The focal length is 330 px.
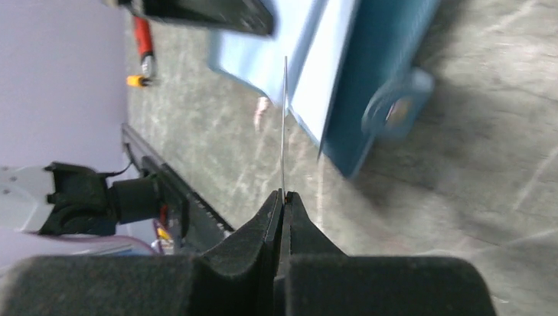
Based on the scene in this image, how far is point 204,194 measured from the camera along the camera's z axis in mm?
384

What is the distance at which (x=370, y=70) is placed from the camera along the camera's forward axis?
161 mm

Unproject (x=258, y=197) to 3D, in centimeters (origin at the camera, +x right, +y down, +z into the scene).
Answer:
(-1.7, 3.3, 28.3)

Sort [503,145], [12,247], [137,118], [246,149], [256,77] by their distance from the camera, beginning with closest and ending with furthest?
1. [503,145]
2. [256,77]
3. [246,149]
4. [137,118]
5. [12,247]

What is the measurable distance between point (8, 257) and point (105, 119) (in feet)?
1.113

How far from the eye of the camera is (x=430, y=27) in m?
0.142

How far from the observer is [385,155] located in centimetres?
17.0

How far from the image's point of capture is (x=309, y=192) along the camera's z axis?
0.736ft

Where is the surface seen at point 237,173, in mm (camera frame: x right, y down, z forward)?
(-38, 14, 311)

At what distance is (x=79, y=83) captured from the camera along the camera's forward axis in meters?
0.659

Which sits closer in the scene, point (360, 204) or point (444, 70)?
point (444, 70)

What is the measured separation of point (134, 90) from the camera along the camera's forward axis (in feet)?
2.039

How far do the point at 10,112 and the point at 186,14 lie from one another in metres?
0.590

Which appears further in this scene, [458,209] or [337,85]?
[337,85]

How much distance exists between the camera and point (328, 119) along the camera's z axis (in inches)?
7.35

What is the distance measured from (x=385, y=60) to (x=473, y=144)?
2.13 inches

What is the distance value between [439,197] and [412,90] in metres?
0.050

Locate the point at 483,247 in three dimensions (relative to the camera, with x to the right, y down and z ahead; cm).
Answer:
(8.5, 3.7, 13.2)

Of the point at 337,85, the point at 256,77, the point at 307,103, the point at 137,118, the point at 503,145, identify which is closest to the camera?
the point at 503,145

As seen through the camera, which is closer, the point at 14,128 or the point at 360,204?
the point at 360,204

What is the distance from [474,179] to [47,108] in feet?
2.417

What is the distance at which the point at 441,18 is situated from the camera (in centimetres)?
13.8

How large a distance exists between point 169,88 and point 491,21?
40.1 cm
